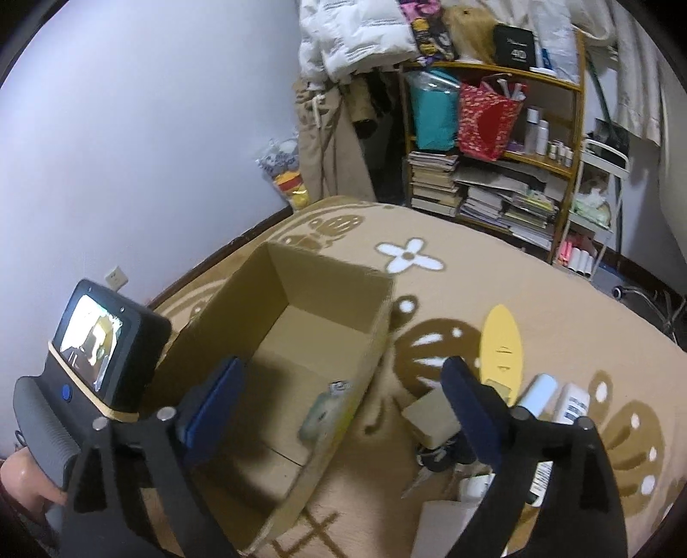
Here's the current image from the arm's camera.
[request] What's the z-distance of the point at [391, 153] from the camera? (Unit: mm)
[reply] Roughly 1110 mm.
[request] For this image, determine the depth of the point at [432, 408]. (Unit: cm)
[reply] Roughly 21.6 cm.
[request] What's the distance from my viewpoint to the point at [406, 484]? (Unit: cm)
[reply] Roughly 19.0 cm.
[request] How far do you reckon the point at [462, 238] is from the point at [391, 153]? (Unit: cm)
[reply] Roughly 87.0 cm.
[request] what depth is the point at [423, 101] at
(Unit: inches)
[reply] Roughly 29.3 in.
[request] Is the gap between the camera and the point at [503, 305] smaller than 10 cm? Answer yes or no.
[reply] No.
